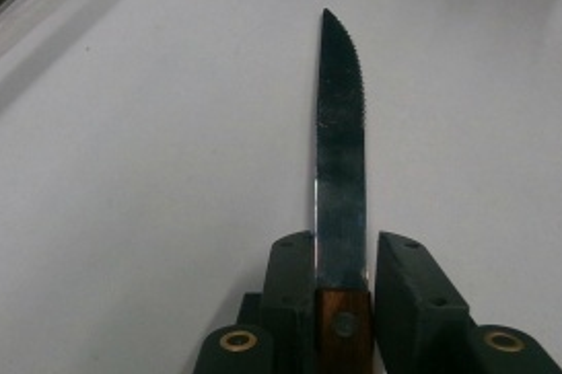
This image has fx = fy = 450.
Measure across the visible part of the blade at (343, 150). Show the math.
Real span ≈ 1.2 cm
Edges: (318, 150), (363, 150)
Span in pixels = 363 − 318 = 45 px
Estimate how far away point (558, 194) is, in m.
0.13
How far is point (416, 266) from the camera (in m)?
0.08
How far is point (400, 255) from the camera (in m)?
0.09
